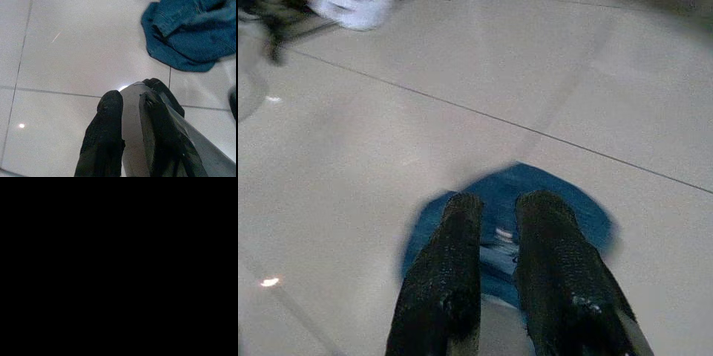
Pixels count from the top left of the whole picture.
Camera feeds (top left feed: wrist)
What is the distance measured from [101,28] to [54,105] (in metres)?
0.329

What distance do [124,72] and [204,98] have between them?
0.266m

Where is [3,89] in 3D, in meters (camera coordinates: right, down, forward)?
(-0.451, 0.002, 0.584)

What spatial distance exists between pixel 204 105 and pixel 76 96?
0.422 meters

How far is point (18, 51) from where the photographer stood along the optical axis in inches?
23.51

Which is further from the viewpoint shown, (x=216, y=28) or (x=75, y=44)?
(x=75, y=44)

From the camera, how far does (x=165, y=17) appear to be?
443mm

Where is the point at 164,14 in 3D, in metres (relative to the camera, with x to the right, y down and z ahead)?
(0.133, -0.220, 0.445)

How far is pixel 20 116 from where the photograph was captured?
558 millimetres

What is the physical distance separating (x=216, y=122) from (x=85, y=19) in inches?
22.57

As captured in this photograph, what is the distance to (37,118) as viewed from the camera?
54.6 cm

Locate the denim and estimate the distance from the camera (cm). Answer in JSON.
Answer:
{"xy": [188, 33], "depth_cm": 45.4}

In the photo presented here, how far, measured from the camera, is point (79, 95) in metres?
0.533

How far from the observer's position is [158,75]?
1.621ft

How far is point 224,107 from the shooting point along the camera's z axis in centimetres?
45.9

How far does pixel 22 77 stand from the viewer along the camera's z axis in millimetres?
578

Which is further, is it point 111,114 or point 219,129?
point 219,129
